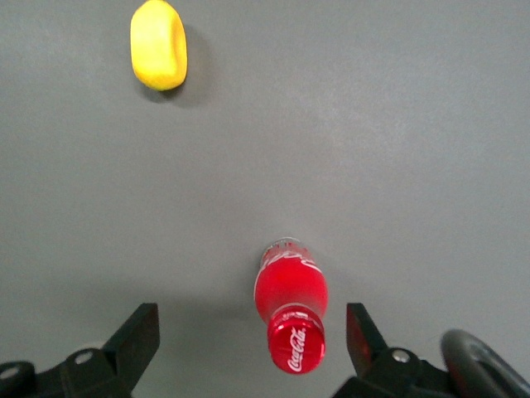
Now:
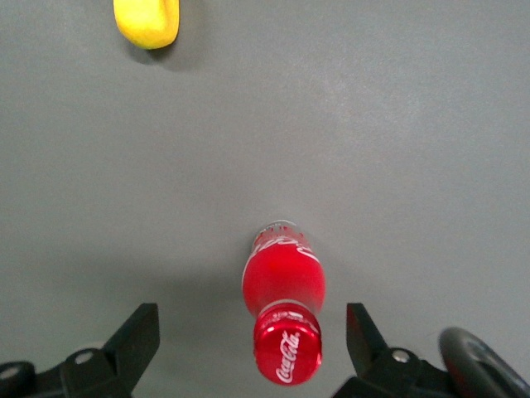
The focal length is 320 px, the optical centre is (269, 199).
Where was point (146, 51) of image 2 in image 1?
[159, 92]
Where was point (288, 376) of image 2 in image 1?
[298, 366]
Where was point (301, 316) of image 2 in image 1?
[306, 315]
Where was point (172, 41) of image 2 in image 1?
[182, 82]
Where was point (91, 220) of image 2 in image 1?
[112, 244]
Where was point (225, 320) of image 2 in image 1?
[238, 333]
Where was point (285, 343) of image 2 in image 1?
[294, 338]
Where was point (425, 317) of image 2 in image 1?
[425, 322]
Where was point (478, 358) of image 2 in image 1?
[479, 359]
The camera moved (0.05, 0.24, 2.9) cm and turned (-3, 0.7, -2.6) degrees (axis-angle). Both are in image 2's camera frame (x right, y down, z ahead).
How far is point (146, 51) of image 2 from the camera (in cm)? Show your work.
In image 1: (159, 92)
Lens distortion: small
Without the rotation = (159, 92) rotated by (3, -0.7, 2.6) degrees = (158, 67)
Disparity in y = 67 - 51 = 16 px
Pixels from centre = 67 - 199 = -132 px
Depth = (focal length * move down - pixels from centre * move ahead) / disparity = (320 * 0.24 - (-132) * 2.9) / 16 = (76.8 - (-382.8)) / 16 = 459.6 / 16 = 28.7 cm
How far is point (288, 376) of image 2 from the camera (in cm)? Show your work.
In image 1: (298, 366)
Lens distortion: small
Without the rotation = (298, 366) rotated by (3, -0.7, 2.6) degrees = (286, 346)
Disparity in y = 346 - 376 = -30 px
Pixels from centre = 346 - 199 = 147 px
Depth = (focal length * move down - pixels from centre * move ahead) / disparity = (320 * 0.24 - 147 * 2.9) / (-30) = (76.8 - 426.3) / (-30) = -349.5 / (-30) = 11.7 cm
